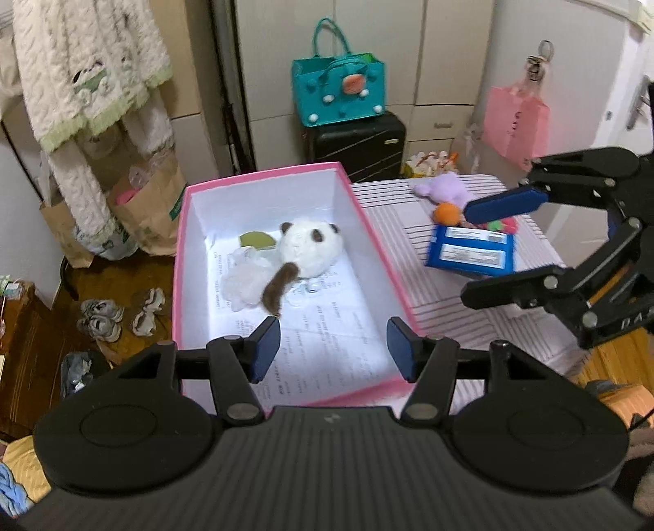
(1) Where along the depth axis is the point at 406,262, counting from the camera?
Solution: About 420 mm.
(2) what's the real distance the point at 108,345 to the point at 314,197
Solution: About 1112 mm, straight-line.
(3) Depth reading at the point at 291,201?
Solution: It's 414 mm away.
